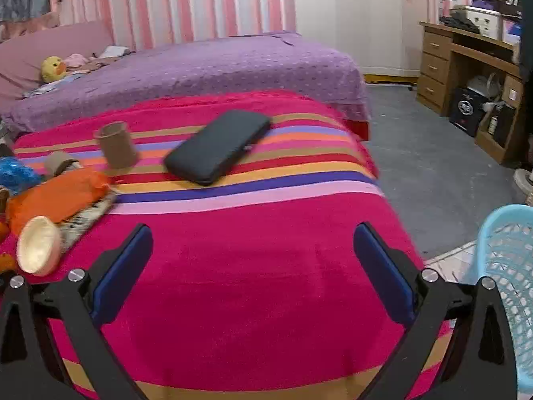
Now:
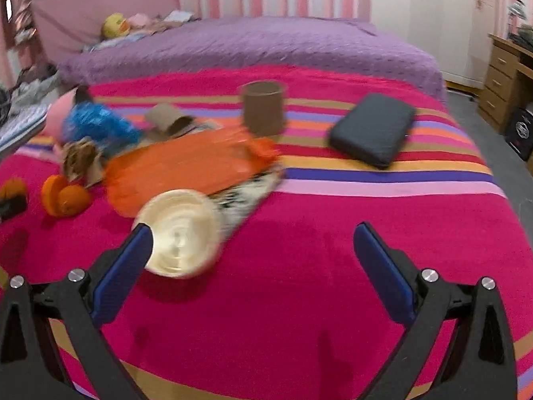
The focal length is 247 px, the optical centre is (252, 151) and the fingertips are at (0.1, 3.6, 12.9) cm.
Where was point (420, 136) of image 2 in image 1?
[270, 144]
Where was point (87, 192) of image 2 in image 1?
[6, 225]
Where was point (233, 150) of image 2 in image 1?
[82, 184]
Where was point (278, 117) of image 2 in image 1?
[128, 152]
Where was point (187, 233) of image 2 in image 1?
[44, 246]
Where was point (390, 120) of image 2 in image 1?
[233, 135]
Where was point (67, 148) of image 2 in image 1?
out of view
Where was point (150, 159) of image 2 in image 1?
[35, 197]
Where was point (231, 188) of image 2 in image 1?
[77, 213]
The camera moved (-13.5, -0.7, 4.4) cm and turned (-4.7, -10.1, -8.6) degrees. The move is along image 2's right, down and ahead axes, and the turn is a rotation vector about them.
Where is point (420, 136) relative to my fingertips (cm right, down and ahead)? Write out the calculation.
Match in image 1: (270, 144)
Lens distortion: too large to triangulate
Depth by eye ≈ 25.7 cm
Right of the camera ≈ 21.2 cm
Down from the camera ≈ -1.9 cm
From the fingertips = (right, down, depth) - fingertips = (21.2, -1.9, 25.7) - (0.1, 3.6, 12.9) = (21.1, -5.5, 12.8) cm
Is that point where the fingertips would close? no
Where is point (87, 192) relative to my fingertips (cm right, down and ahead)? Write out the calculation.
Match in image 1: (6, 225)
Lens distortion: too large to triangulate
Depth by eye ≈ 20.4 cm
Right of the camera ≈ -16.5 cm
Down from the camera ≈ 4.0 cm
From the fingertips = (right, down, depth) - fingertips = (-16.5, 4.0, 20.4) - (0.1, 3.6, 12.9) = (-16.6, 0.4, 7.5) cm
Is that point where the fingertips would close? no
